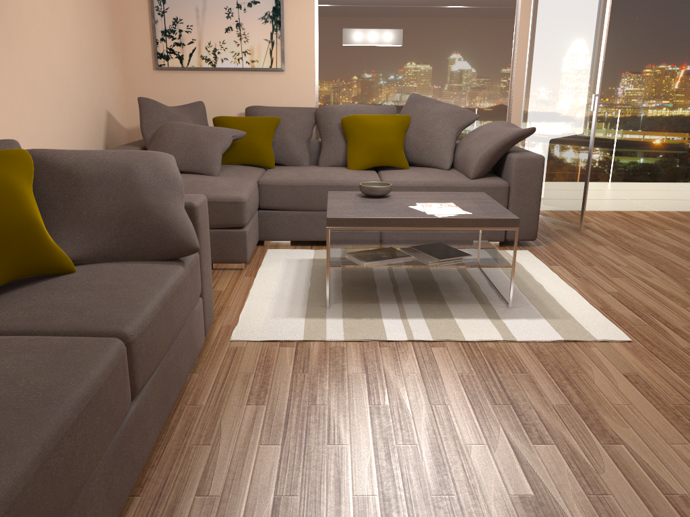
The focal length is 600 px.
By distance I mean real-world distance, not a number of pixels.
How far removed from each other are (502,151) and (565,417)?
2867 millimetres

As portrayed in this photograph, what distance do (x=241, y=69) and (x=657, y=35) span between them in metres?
6.73

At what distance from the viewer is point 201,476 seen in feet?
6.71

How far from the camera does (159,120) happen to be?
5.10m

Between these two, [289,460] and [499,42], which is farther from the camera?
[499,42]

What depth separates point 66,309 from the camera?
2.00 m

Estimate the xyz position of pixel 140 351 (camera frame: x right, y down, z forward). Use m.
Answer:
(-0.67, 0.30, 1.95)

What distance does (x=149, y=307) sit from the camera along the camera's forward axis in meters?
2.09

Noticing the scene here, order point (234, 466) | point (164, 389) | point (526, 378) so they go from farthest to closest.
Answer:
point (526, 378) > point (164, 389) > point (234, 466)

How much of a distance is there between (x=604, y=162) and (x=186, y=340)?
8899 mm

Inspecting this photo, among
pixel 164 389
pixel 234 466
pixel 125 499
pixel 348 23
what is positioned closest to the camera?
pixel 125 499

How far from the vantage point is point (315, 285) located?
3950mm

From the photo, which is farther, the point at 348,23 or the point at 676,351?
the point at 348,23

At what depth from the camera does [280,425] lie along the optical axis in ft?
7.73

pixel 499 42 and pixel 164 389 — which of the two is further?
pixel 499 42

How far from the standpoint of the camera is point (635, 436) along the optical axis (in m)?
2.31

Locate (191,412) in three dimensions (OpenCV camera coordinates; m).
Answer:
(-0.63, 0.63, 2.44)

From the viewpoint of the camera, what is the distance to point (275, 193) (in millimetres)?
4764

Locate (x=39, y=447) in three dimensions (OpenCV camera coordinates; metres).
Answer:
(-0.66, 0.41, 1.29)

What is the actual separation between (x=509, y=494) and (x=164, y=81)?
17.1 feet

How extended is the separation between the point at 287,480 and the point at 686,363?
2.08 meters

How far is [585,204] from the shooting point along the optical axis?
18.0 ft

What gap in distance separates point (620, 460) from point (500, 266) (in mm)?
1531
